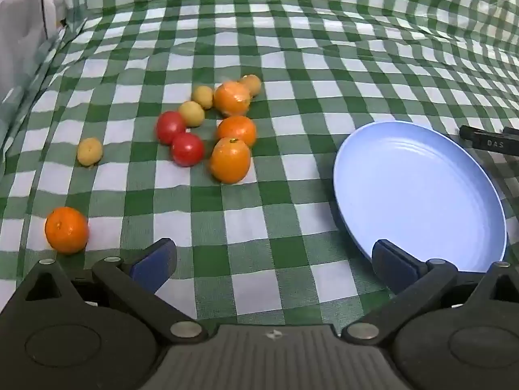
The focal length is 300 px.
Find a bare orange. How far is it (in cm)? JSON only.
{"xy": [231, 98], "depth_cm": 30.9}
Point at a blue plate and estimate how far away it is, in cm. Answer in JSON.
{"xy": [407, 186], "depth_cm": 29.3}
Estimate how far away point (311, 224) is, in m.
0.253
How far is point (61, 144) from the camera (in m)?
0.254
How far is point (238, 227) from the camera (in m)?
0.244
